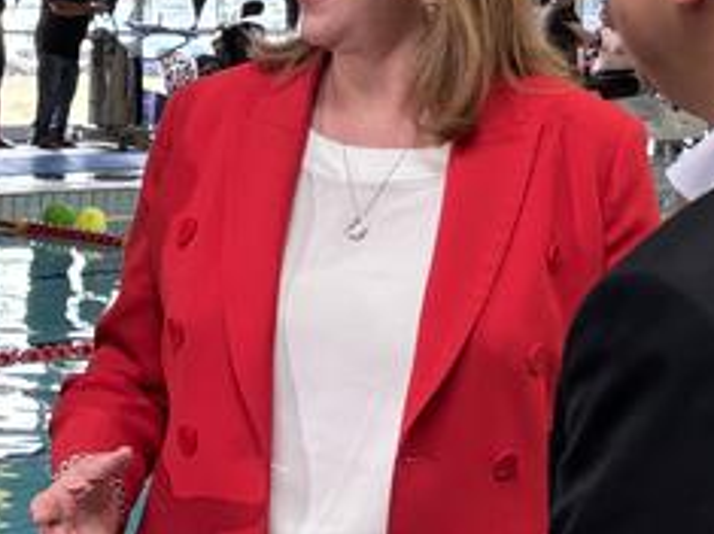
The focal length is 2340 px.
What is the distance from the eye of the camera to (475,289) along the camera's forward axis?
87.4 inches

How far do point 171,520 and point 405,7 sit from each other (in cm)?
56

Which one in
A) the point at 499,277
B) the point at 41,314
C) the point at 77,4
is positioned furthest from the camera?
the point at 77,4

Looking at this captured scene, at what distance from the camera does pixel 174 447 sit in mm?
2279

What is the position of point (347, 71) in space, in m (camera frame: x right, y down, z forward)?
(-0.01, -0.20, 2.39)

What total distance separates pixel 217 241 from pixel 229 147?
10 cm

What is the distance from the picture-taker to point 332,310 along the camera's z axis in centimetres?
225

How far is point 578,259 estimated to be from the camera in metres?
2.29

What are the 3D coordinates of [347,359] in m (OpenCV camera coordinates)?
(-0.01, 0.09, 2.24)

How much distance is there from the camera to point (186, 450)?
88.9 inches

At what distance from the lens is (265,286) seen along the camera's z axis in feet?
7.39

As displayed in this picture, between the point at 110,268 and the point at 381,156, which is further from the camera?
the point at 110,268

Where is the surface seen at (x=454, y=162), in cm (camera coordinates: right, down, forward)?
(9, -10, 230)

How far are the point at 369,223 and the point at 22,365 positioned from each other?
21.5ft

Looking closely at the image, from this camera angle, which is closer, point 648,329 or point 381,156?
point 648,329

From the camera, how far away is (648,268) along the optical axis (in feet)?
4.14

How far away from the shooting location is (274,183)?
2.30 m

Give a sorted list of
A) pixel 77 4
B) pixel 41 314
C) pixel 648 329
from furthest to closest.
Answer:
pixel 77 4 > pixel 41 314 > pixel 648 329

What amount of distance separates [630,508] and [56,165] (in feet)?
47.5

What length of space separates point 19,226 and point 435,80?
34.7 ft

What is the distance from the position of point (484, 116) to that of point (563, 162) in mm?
92

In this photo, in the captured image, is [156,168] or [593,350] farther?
[156,168]

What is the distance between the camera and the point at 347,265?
227 cm
